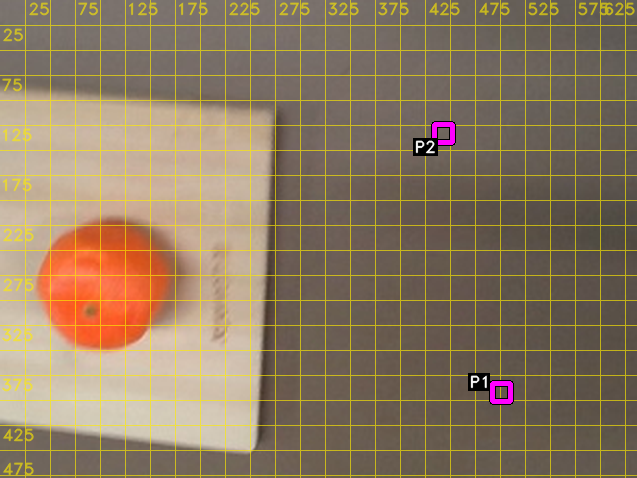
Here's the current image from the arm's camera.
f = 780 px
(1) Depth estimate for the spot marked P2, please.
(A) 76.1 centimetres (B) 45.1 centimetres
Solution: B
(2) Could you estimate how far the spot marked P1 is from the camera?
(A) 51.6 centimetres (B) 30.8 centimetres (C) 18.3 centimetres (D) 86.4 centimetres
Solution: A
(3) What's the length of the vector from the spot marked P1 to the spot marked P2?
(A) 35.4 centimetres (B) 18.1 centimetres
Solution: B
